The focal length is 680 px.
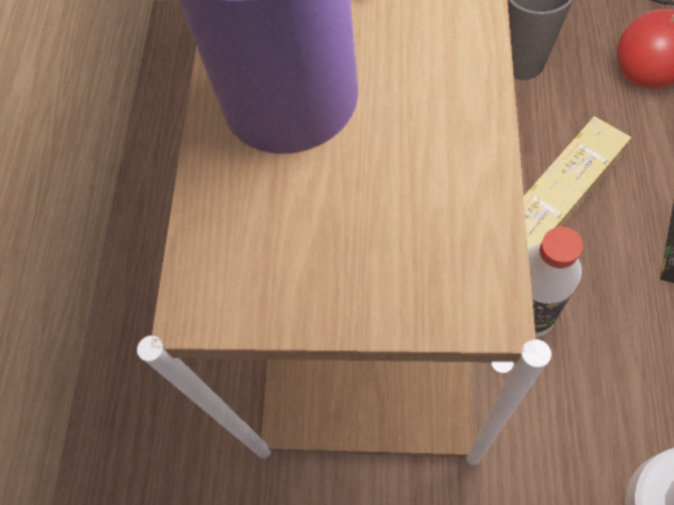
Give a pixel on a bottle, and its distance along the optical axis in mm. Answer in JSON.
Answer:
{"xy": [553, 275], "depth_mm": 546}

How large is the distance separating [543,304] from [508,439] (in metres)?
0.13

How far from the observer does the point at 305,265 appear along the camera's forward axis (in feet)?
1.18

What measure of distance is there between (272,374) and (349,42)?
14.79 inches

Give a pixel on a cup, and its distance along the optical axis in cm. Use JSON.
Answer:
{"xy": [536, 26], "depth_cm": 70.2}

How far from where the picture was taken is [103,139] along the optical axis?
743 mm

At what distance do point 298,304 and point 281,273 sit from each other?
20mm

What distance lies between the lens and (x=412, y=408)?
62.1cm

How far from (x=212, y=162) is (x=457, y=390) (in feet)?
1.13

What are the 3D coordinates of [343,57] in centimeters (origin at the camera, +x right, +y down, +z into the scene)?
(0.3, -9.9, 35.0)

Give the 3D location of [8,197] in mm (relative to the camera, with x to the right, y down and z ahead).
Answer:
(-274, -45, 562)

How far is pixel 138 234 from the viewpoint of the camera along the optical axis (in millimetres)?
745

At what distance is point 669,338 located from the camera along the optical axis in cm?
64.6

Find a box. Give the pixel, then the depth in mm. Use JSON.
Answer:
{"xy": [572, 178], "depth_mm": 686}

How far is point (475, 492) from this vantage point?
0.60m

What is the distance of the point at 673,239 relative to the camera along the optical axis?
662mm

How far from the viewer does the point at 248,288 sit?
35.5 cm

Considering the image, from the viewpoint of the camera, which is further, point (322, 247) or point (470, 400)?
point (470, 400)
